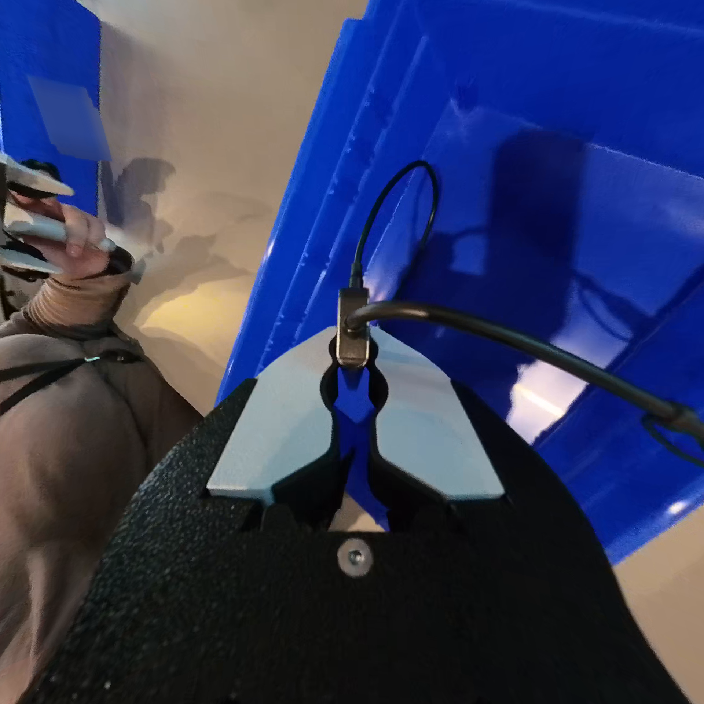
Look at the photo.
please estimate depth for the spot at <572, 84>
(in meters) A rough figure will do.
0.14
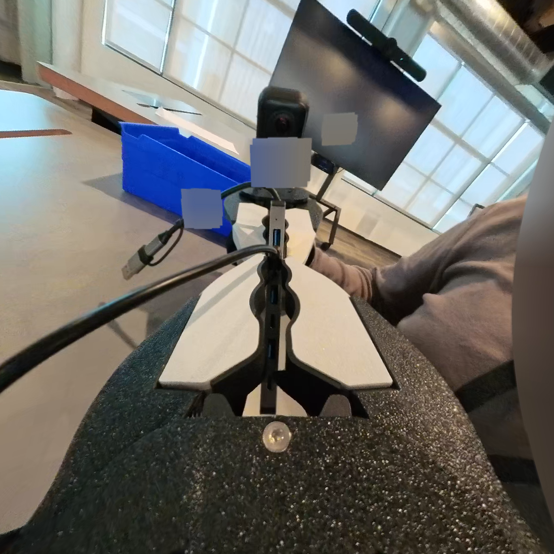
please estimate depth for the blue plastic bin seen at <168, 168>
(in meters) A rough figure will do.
0.37
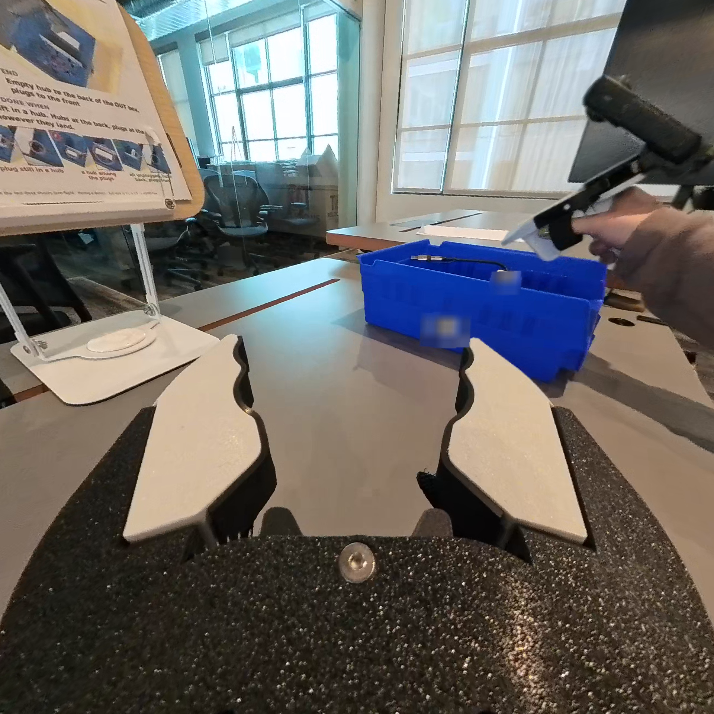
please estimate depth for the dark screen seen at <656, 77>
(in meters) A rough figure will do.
1.69
